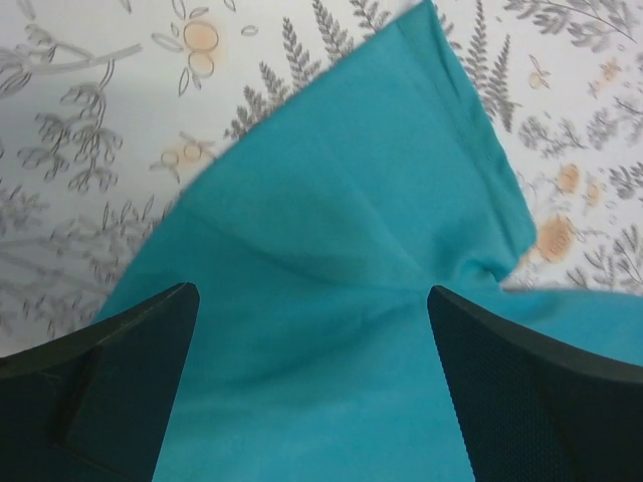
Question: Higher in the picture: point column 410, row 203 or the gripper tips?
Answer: point column 410, row 203

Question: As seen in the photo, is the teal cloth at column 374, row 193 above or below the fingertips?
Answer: above

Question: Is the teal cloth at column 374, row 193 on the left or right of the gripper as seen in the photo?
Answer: right

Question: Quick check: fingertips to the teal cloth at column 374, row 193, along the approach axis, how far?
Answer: approx. 0.056 m

